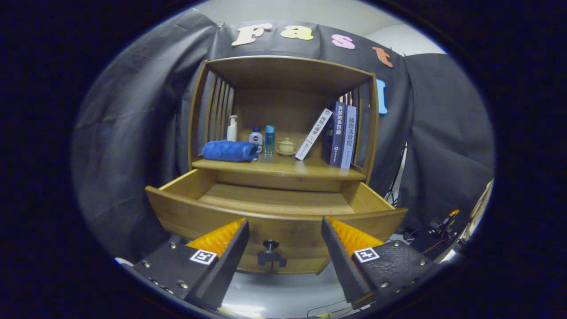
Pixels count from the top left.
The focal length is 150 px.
distance from camera to the point at (402, 152), in mm? Reply in plain English.
=> Around 864 mm.
Please tell me the depth of the rolled blue cloth near (230, 150) as seen from the camera. (in mm) Reply in plain English.
=> Depth: 416 mm.
How much distance separates the camera from the small cream lidded pot near (286, 145), in mm? Reply in plain English.
=> I'd say 604 mm.
In this picture, how far from the camera is the point at (390, 76), in mm? Reply in plain English.
=> Depth: 734 mm.
Which of these is closer to the viewer: the white pump bottle near (232, 128) or the pulled-out wooden drawer near (274, 199)? Reply in plain English.
=> That would be the pulled-out wooden drawer.
Is the distance from the camera to the point at (381, 103) greater than the distance to the point at (174, 105)? Write 1 for yes and 0 for no.
=> 1
